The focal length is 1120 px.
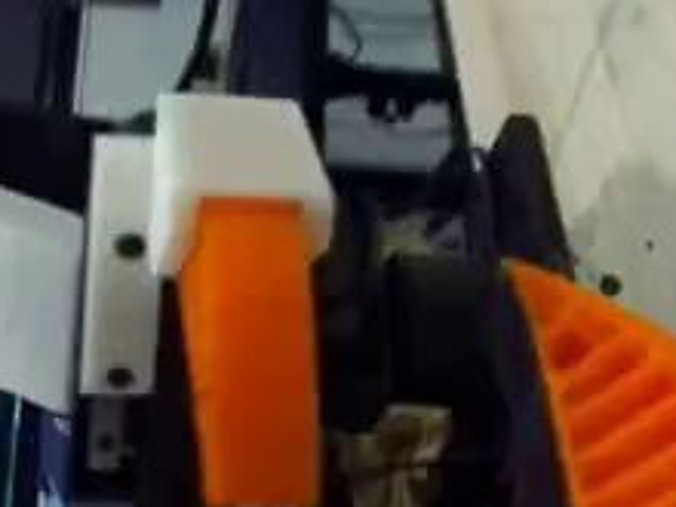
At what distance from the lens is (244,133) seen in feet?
0.798

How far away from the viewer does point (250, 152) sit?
23.5 cm

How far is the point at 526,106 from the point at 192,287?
330 mm

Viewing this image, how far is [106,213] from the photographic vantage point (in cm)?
27.2

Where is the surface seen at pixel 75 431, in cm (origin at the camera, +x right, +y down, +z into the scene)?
(-7.6, 5.1, 31.7)

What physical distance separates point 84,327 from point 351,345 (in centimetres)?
13.2

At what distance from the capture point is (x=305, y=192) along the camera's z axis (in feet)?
0.727

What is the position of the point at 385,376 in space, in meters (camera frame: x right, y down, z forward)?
(0.017, 0.046, 0.429)

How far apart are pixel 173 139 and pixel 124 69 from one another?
2.268 meters

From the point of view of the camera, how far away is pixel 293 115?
25.9 centimetres

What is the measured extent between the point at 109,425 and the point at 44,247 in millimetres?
54

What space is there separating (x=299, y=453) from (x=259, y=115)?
0.087 metres

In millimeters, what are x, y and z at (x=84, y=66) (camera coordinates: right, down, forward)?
(-558, -413, 2420)

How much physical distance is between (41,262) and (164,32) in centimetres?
227.7

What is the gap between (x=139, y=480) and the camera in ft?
1.035

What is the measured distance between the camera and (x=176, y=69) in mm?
2450

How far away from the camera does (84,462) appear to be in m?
0.322

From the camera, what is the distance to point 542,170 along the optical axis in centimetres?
49.3
